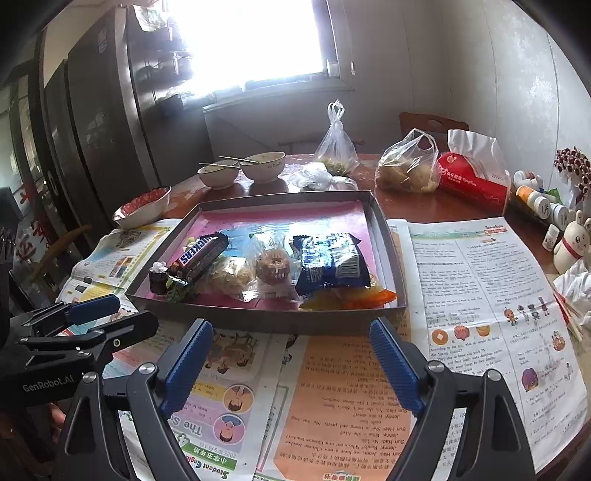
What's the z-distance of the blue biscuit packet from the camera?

7.3 in

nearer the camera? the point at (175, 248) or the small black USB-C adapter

small black USB-C adapter not visible

